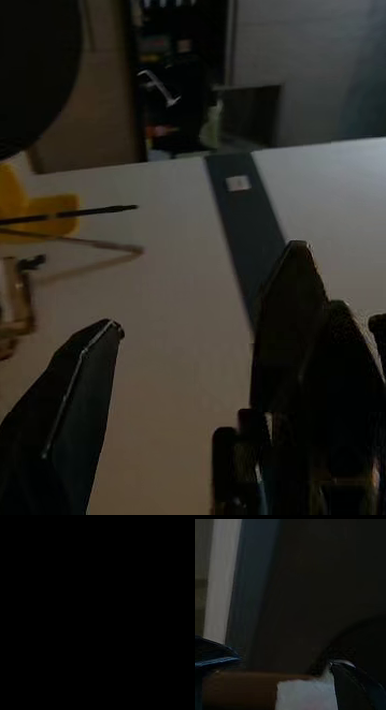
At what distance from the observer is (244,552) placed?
809 millimetres

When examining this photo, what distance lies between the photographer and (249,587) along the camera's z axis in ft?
2.77

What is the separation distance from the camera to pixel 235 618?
2.794ft

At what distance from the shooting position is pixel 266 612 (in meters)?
0.88

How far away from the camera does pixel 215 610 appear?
89.7 cm

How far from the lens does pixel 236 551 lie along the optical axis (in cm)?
78.0

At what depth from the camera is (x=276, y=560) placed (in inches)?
32.69

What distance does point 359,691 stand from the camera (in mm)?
85

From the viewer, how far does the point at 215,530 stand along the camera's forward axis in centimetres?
84.7
